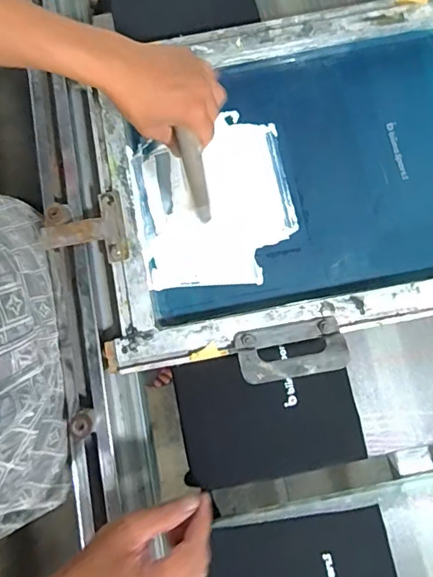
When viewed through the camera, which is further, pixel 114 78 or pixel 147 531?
pixel 147 531

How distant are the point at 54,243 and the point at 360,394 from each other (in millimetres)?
393

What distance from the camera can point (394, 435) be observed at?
583mm

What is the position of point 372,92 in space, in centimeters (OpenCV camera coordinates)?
(20.8, -26.5, 58.1)

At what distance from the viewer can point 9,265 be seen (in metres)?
0.371

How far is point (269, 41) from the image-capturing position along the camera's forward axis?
0.555 metres

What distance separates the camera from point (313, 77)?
0.580 meters

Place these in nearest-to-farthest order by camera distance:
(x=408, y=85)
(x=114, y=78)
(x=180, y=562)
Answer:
(x=114, y=78) < (x=180, y=562) < (x=408, y=85)

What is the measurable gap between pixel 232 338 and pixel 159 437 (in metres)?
0.891

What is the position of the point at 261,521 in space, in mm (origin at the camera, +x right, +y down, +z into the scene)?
(49, 240, 579)

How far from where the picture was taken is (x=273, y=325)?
552mm

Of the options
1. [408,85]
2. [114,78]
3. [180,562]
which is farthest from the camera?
[408,85]

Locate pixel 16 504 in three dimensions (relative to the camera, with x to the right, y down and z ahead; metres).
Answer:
(-0.200, 0.203, 0.519)

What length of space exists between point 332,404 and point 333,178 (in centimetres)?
26.6

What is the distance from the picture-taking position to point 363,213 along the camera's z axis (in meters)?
0.576

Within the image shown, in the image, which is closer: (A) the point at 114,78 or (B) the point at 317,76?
(A) the point at 114,78

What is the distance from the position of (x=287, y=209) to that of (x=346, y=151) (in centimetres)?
11.1

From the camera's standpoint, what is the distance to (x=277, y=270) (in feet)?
1.891

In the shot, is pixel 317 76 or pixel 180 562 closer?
pixel 180 562

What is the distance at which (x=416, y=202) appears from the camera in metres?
0.574

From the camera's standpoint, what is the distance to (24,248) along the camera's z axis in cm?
52.2

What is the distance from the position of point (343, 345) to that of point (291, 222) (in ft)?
0.506

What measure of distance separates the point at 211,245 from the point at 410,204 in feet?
0.825
